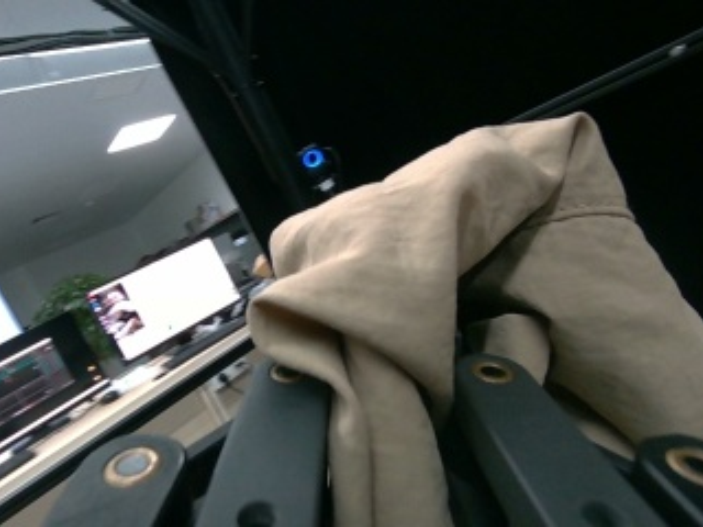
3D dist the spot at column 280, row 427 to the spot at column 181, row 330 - 264.2 centimetres
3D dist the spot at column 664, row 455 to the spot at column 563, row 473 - 1.4 centimetres
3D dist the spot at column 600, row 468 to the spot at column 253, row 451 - 4.1 centimetres
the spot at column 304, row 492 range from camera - 5.2 centimetres
